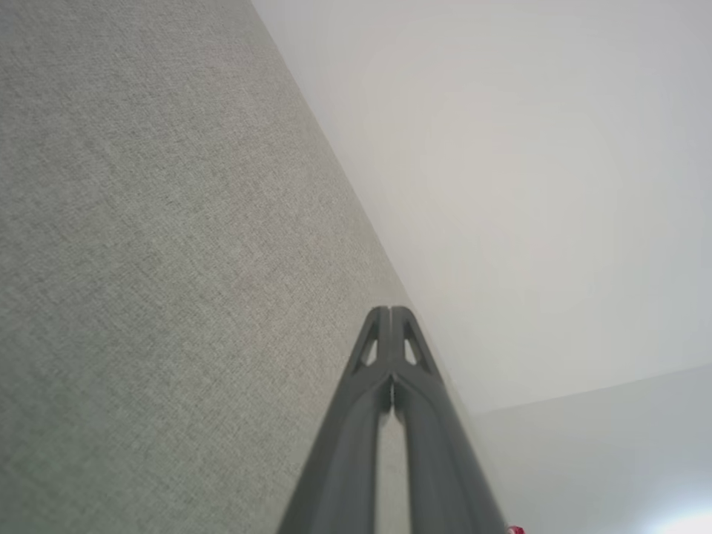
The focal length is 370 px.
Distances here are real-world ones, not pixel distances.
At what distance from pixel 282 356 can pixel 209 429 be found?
0.057 metres

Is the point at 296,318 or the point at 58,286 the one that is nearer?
the point at 58,286

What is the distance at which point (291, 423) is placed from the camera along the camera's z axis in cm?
21.5

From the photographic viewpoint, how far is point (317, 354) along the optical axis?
0.249 metres

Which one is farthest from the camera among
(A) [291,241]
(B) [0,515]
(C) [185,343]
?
(A) [291,241]

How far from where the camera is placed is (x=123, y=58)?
202 mm

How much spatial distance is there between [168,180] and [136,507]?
149 millimetres

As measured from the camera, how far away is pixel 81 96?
0.175m

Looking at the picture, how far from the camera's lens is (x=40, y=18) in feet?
0.555

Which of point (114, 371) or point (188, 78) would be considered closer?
point (114, 371)

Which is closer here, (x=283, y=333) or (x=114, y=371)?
(x=114, y=371)

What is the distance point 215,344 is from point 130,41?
177 millimetres

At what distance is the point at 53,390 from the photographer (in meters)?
0.138

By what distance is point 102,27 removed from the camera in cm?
19.7

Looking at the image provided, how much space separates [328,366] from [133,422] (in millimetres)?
123

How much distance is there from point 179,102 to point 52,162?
0.299 feet

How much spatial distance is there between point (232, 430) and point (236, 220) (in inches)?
4.64

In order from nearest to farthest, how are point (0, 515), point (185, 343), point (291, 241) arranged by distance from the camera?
point (0, 515) → point (185, 343) → point (291, 241)

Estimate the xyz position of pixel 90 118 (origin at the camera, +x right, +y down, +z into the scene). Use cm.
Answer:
(-12.2, -6.9, 17.5)

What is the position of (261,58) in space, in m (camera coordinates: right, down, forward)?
(-0.088, -0.193, 0.340)

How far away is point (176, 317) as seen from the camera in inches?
7.10

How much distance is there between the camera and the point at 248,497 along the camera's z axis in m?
0.184

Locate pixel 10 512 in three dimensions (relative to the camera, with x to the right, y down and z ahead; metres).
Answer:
(-0.110, 0.078, 0.120)
